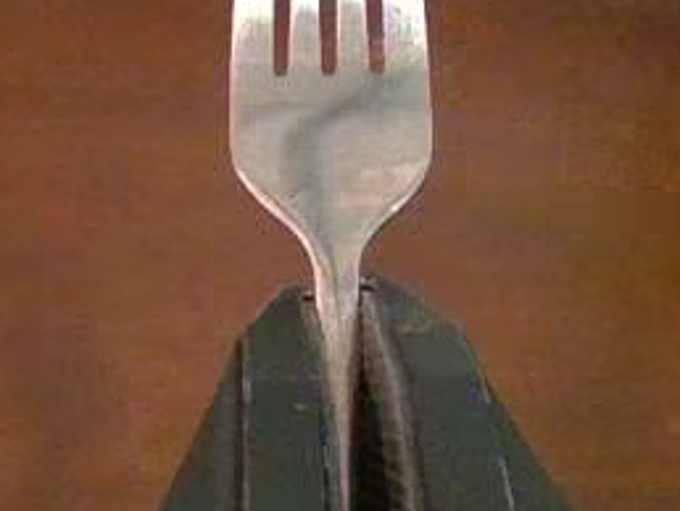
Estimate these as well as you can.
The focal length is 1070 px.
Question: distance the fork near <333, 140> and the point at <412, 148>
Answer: 9 mm.

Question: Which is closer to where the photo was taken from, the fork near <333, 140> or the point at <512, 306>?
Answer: The fork near <333, 140>.

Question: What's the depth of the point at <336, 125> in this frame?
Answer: 118 mm.

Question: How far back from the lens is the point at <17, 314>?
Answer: 226 mm.

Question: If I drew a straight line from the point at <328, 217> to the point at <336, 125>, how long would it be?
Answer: 16 mm.

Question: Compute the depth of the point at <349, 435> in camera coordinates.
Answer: 84 mm.

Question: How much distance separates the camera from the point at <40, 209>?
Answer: 246 mm.

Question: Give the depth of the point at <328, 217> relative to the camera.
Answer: 107 mm.

